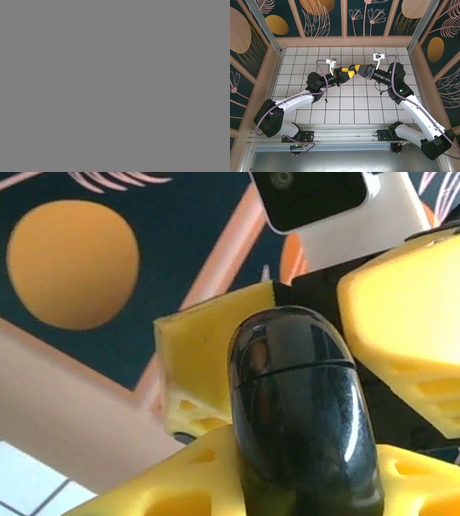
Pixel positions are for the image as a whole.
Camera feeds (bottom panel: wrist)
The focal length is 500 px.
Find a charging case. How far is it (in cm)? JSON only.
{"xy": [300, 436], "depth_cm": 6.7}
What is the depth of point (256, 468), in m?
0.069
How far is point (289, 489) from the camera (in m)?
0.066
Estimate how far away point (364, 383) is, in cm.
16.8
